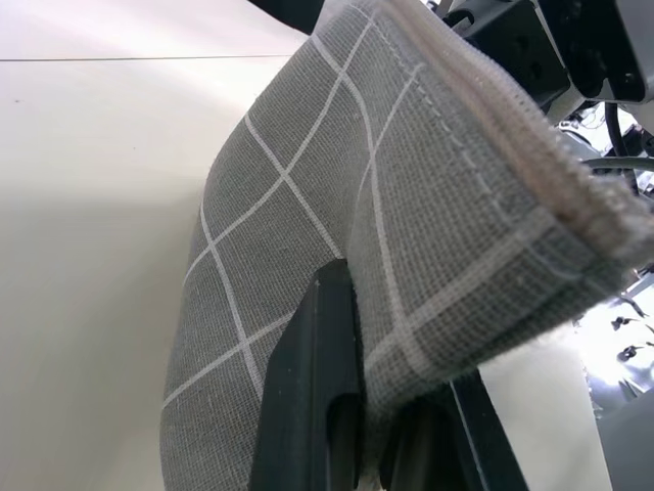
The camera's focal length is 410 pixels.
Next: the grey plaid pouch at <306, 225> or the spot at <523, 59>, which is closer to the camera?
That's the grey plaid pouch at <306, 225>.
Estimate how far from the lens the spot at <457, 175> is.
The spot at <457, 175> sits about 0.061 m away.
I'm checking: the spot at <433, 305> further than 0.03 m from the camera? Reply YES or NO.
YES
